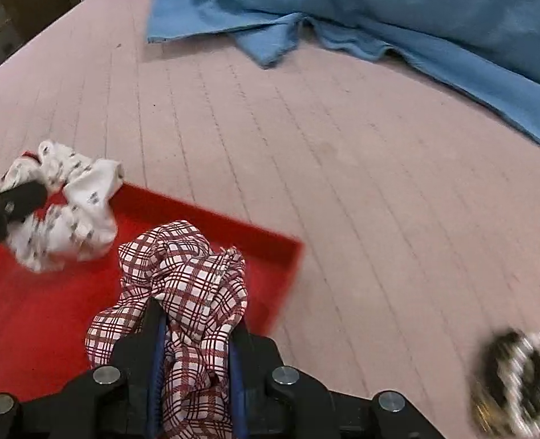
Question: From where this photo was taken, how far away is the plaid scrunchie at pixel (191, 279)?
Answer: About 10.9 cm

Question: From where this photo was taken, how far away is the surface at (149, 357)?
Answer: About 7.9 cm

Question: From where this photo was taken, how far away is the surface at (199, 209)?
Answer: About 20.0 cm

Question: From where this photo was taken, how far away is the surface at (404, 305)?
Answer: About 20.6 cm

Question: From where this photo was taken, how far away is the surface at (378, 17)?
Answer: About 35.1 cm

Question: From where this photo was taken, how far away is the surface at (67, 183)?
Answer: About 17.7 cm

